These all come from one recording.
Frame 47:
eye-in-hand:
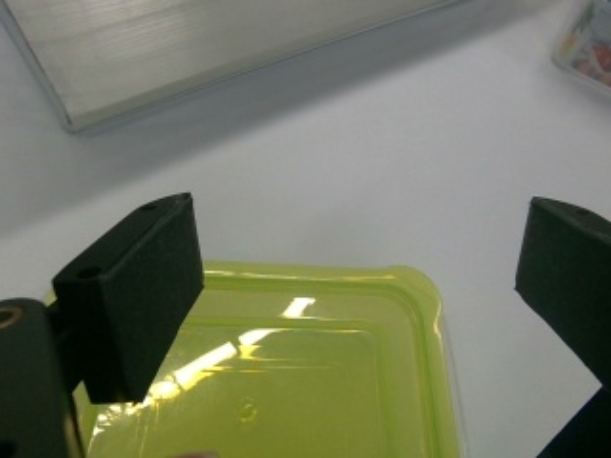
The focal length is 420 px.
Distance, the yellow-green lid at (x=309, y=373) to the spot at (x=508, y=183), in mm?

Approx. 180 millimeters

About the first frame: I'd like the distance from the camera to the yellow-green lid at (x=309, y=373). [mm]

Approx. 198 millimeters

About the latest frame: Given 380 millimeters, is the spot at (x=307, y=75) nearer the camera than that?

Yes

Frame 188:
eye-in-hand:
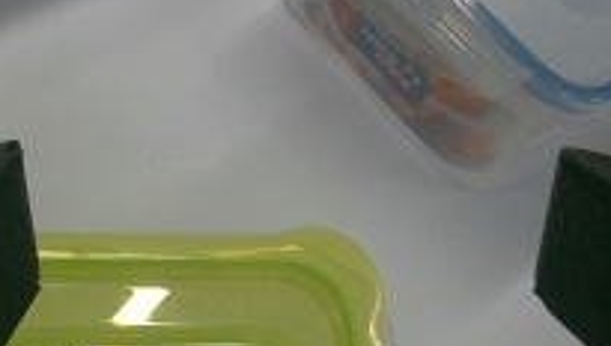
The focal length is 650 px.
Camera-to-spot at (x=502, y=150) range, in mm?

Approx. 216 millimeters

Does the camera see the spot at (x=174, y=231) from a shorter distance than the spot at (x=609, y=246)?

No

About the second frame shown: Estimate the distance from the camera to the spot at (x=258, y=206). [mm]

Approx. 215 millimeters

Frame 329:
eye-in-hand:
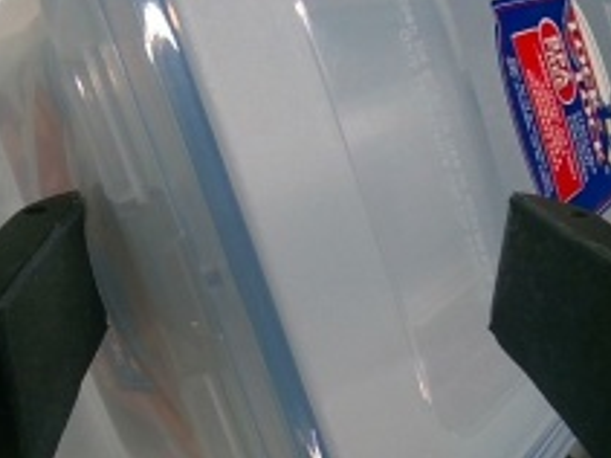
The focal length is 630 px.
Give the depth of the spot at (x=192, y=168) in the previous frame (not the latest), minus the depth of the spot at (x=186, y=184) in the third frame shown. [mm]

149 millimeters

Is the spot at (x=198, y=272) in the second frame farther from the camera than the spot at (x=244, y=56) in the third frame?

Yes

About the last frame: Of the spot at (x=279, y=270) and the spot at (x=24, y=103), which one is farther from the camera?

The spot at (x=24, y=103)

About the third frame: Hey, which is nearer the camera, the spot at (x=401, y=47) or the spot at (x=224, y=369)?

The spot at (x=224, y=369)

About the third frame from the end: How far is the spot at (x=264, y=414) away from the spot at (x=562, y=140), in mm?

Approx. 276 millimeters

